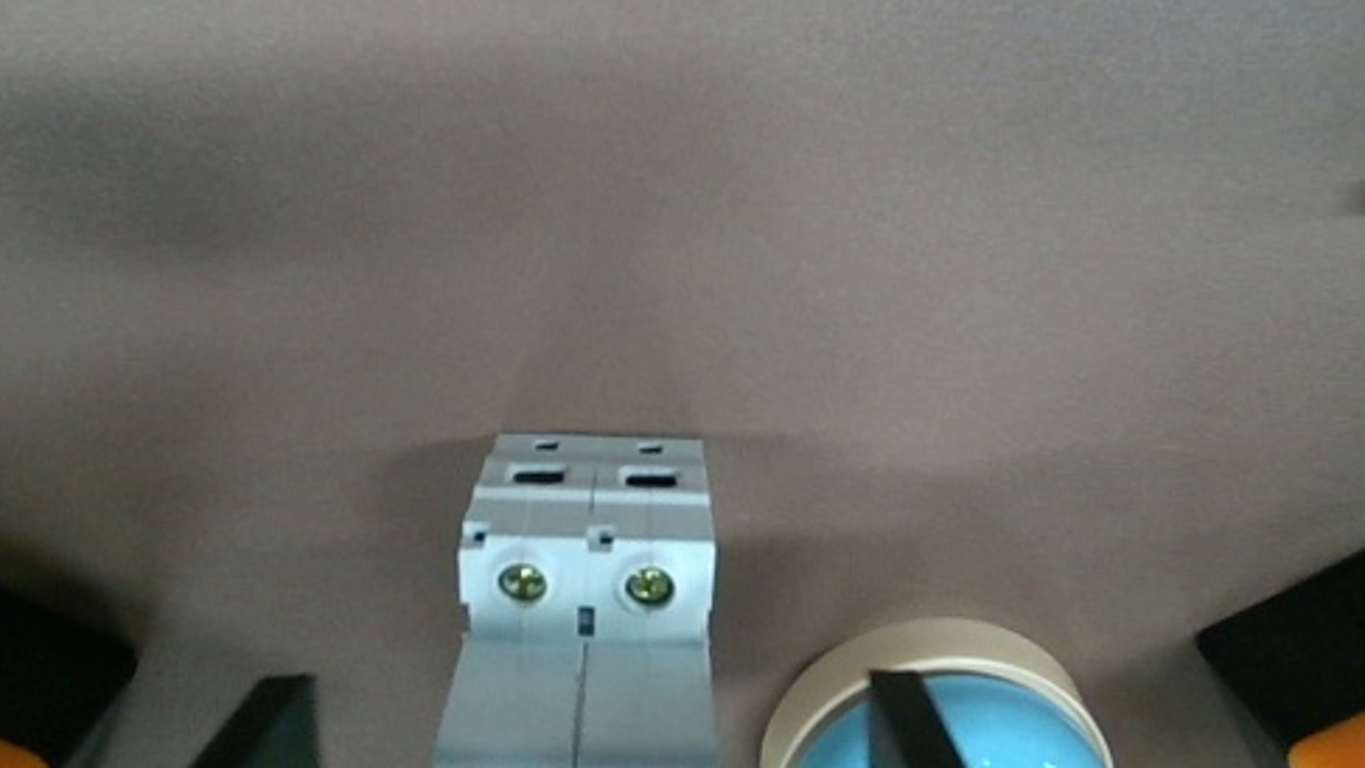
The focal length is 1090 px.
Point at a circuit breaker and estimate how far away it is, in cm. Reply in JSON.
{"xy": [578, 741], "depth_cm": 13.6}
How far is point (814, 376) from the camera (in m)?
0.186
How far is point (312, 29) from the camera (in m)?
0.170
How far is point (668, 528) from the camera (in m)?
0.153
